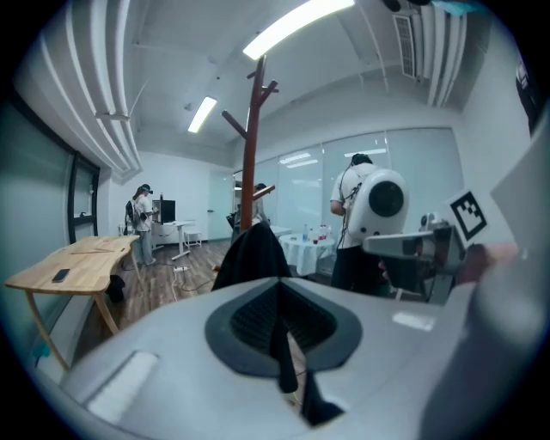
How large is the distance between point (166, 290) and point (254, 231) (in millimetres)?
2105

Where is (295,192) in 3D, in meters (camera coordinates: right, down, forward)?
(0.395, -0.523, 2.683)

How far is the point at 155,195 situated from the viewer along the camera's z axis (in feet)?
8.910

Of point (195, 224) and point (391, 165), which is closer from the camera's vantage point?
point (391, 165)

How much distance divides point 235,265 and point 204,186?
13.740ft

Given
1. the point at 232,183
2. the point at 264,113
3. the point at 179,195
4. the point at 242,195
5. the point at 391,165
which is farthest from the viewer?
the point at 232,183

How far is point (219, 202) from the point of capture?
408.3 cm

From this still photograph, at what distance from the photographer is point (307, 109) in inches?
95.24

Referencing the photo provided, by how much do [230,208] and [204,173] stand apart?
1.449m

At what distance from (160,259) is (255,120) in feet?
10.917

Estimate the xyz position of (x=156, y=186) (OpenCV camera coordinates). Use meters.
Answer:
(-3.211, -0.829, 2.711)

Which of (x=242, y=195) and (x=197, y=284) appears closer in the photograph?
(x=242, y=195)

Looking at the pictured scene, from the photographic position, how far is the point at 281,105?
2.417 metres

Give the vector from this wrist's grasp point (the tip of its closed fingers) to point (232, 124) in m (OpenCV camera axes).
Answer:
(-0.128, -0.306, 0.190)

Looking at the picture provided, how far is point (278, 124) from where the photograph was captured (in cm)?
296.7

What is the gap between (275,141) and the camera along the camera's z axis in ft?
9.971

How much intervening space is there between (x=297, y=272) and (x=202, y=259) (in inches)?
86.17

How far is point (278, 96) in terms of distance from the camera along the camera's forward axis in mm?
2155

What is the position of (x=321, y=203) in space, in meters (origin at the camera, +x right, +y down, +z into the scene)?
(0.831, -0.250, 2.294)

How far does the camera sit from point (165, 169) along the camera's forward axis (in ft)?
9.301

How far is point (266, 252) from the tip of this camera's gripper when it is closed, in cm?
16.9

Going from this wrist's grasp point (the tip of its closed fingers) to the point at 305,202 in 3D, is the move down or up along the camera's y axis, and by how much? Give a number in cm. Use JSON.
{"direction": "up", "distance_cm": 34.1}

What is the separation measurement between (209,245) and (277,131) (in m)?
3.746

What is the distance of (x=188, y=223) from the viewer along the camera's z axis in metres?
2.972

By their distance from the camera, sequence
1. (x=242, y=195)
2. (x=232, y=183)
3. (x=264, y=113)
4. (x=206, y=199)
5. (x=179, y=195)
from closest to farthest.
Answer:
(x=242, y=195) → (x=264, y=113) → (x=179, y=195) → (x=206, y=199) → (x=232, y=183)

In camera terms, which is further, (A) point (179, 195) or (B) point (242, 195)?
(A) point (179, 195)

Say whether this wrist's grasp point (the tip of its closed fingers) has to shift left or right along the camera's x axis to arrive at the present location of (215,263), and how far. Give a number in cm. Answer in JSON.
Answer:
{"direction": "left", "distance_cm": 130.0}
